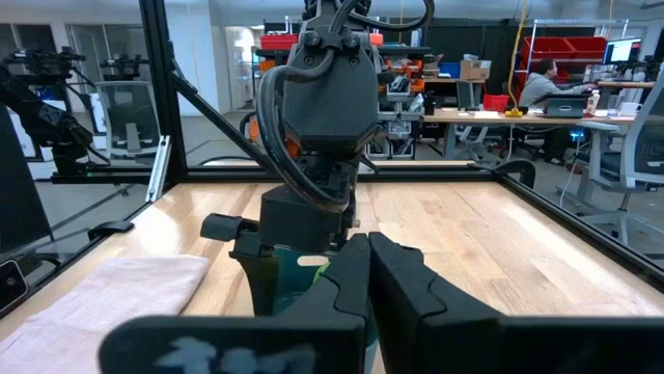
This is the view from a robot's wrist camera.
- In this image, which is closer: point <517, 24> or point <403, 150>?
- Point <403, 150>.
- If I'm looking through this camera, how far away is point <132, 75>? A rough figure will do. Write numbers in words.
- Twelve feet.
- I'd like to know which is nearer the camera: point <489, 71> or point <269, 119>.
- Point <269, 119>.
